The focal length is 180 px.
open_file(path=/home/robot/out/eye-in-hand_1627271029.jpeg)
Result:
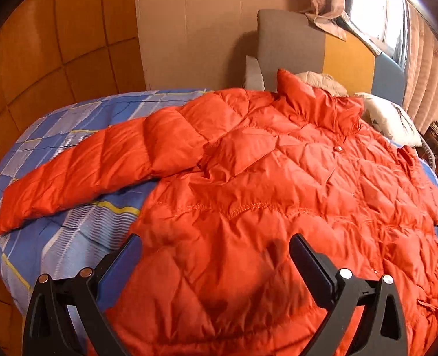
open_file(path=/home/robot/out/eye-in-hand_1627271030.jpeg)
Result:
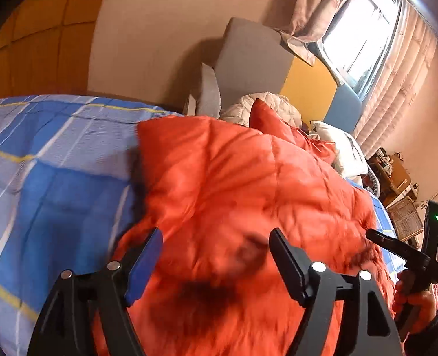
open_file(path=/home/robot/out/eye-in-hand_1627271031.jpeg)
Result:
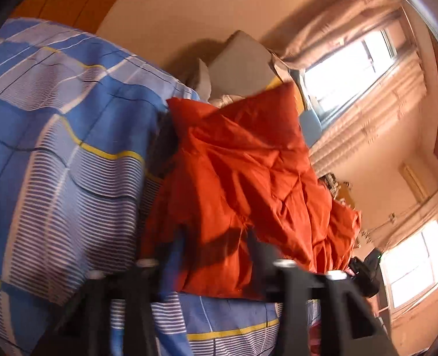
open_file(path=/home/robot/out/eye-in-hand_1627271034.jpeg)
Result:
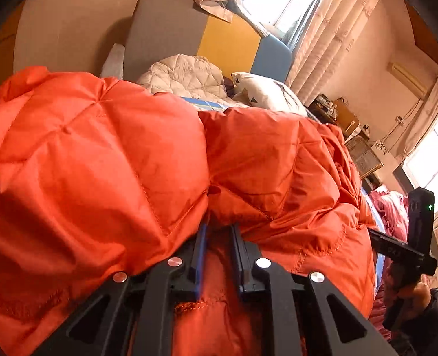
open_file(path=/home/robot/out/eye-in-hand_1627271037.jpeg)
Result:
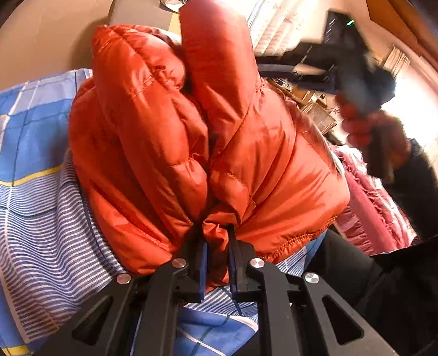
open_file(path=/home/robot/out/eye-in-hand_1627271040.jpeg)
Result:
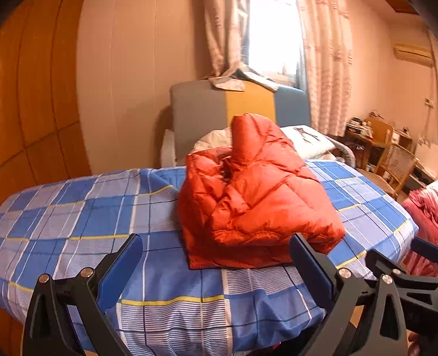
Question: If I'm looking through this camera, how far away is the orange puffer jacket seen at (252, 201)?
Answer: 10.4 inches

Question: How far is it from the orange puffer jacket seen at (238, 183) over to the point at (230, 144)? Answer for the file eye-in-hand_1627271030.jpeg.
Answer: 1.5 inches

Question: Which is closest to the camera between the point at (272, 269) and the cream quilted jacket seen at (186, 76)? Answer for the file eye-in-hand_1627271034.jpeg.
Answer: The point at (272, 269)

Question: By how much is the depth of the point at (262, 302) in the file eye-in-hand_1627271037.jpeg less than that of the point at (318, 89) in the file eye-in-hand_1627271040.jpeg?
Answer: 51.4 inches

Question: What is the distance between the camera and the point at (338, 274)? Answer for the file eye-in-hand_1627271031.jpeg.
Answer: 2.5 inches

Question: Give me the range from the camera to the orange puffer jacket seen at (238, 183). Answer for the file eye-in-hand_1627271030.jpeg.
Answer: 5.8 inches

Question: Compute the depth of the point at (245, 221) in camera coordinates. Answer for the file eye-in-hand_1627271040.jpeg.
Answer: 9.5 inches

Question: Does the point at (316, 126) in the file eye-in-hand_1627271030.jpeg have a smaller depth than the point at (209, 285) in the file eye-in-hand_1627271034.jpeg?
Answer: No

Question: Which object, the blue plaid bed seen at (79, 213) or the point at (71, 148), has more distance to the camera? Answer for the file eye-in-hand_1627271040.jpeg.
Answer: The point at (71, 148)

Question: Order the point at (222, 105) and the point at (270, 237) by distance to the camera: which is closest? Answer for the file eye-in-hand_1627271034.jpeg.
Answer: The point at (270, 237)

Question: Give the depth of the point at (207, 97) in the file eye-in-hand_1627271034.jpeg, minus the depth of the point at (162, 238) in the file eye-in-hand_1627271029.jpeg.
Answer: 23.2 inches

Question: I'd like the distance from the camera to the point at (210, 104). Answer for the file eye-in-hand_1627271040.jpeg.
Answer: 47.9 inches

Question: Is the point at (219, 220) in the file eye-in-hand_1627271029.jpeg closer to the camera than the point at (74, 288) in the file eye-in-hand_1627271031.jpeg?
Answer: No

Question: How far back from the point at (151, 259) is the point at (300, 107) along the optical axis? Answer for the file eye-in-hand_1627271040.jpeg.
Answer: 42.8 inches

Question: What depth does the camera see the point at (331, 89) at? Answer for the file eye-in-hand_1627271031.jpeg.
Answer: 55.8 inches

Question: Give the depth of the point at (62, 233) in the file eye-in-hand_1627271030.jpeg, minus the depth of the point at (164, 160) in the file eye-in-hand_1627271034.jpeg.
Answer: 0.9 inches

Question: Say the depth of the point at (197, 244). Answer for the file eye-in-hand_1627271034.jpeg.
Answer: 3.3 inches

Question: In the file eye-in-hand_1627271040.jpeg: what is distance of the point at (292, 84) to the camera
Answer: 60.8 inches

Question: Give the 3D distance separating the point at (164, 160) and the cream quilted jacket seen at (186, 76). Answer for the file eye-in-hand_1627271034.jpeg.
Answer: 29.9 inches

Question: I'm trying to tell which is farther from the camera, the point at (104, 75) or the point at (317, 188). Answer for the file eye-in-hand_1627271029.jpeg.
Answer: The point at (104, 75)

